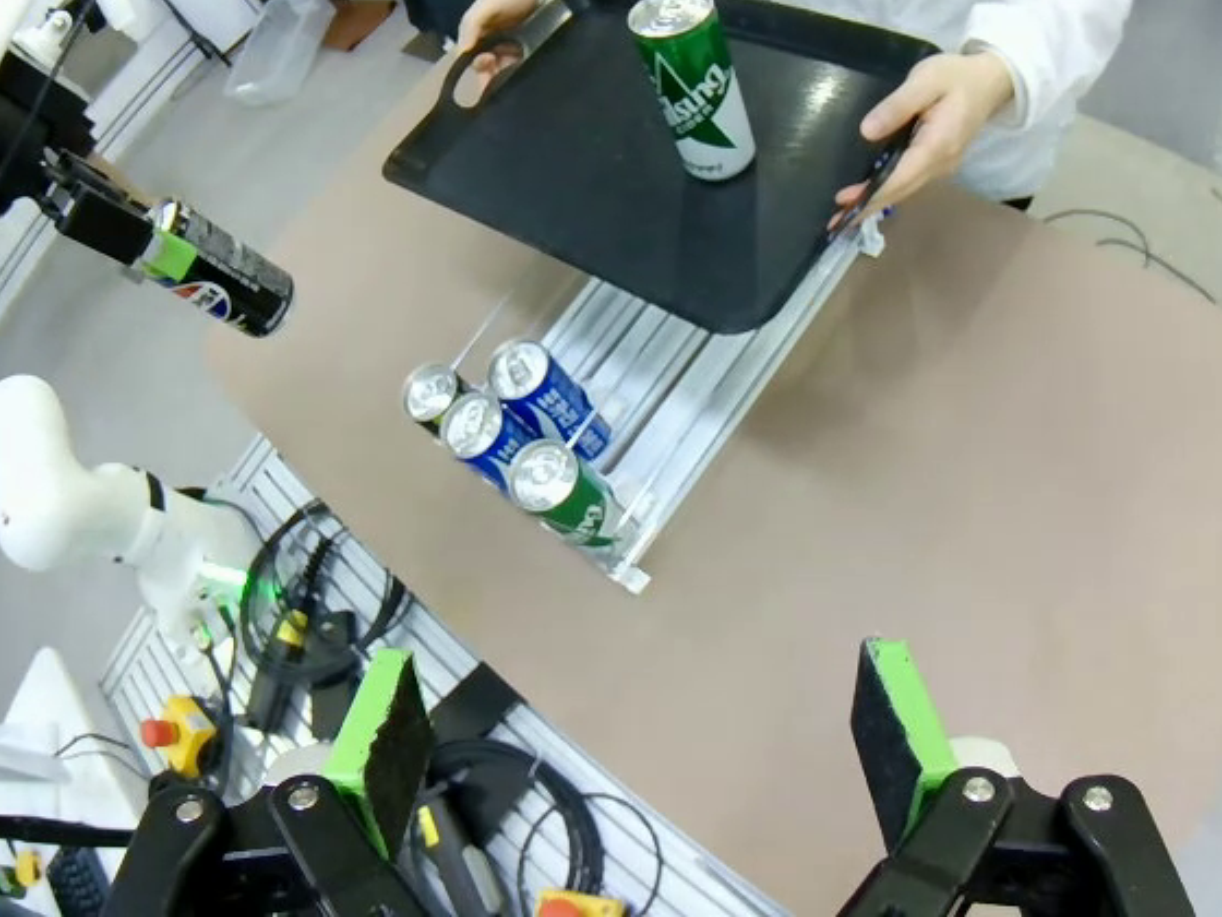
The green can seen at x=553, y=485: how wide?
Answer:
Roughly 4.8 centimetres.
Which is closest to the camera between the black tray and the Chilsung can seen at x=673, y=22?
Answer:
The Chilsung can, I think.
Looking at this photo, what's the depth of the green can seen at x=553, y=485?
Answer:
It's about 52.6 centimetres away.
